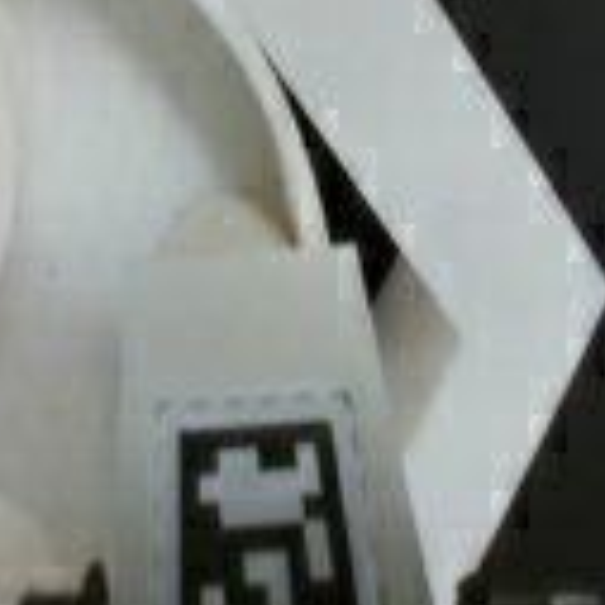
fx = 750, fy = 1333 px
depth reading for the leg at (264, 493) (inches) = 3.2
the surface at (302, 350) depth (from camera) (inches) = 3.5
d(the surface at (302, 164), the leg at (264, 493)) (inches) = 1.8
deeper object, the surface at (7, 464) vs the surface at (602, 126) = surface at (602, 126)
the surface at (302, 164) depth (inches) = 4.7
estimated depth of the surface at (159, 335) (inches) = 3.6
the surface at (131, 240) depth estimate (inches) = 5.4
